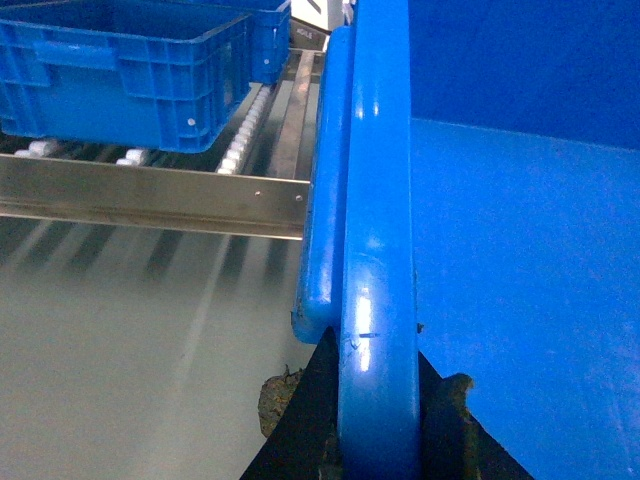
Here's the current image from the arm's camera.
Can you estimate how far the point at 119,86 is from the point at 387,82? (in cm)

It's about 58.3 cm.

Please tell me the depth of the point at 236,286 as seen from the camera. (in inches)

The point at 236,286 sits about 32.4 in away.

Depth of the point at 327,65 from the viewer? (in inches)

I'd estimate 4.5 in.

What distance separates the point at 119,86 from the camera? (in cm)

Looks like 56.2 cm.

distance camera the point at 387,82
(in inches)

I'd estimate 4.0 in.

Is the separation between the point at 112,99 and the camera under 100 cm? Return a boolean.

True

